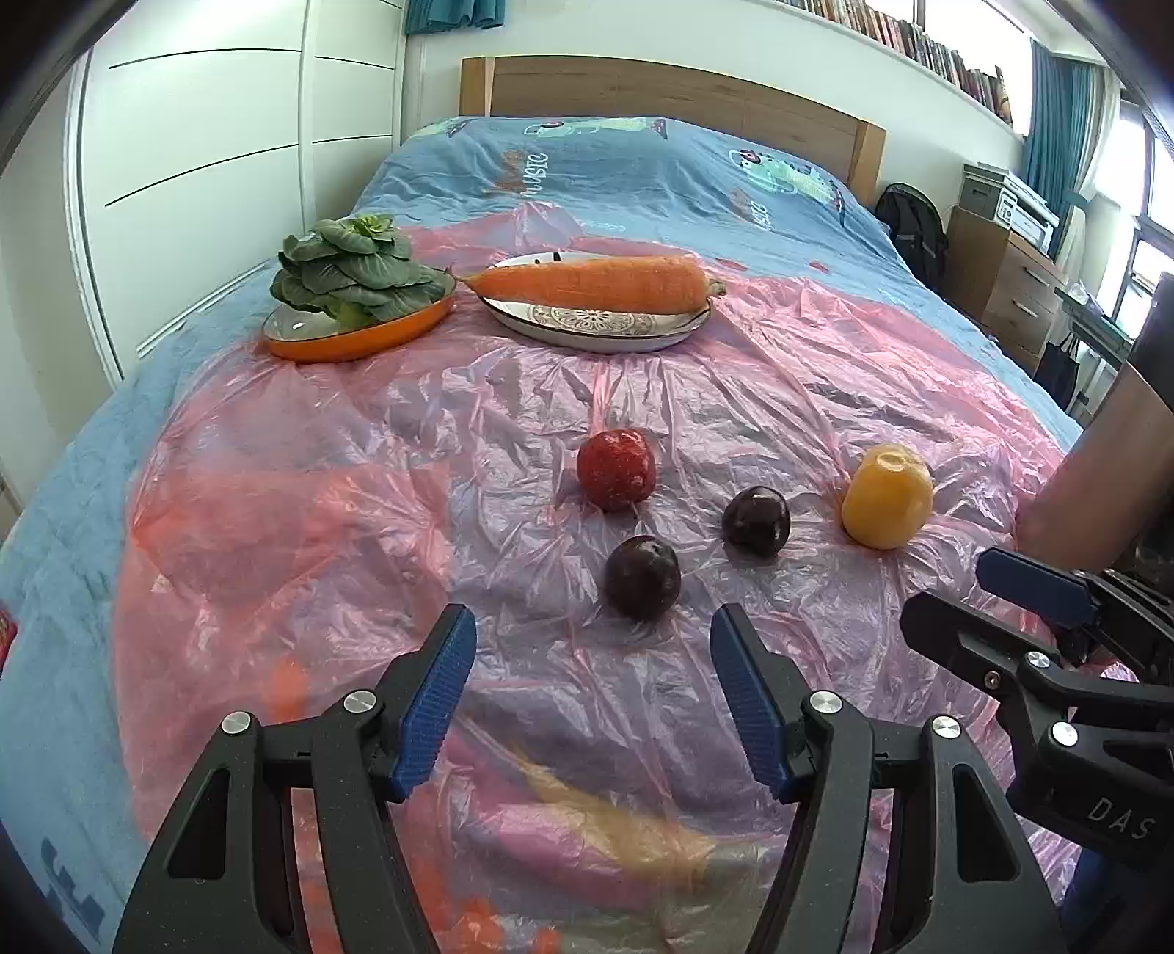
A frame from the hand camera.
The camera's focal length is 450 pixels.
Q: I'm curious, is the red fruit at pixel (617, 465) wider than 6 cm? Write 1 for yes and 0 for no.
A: 0
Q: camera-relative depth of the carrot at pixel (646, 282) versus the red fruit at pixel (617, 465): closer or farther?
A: farther
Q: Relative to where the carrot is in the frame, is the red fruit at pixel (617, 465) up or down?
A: down
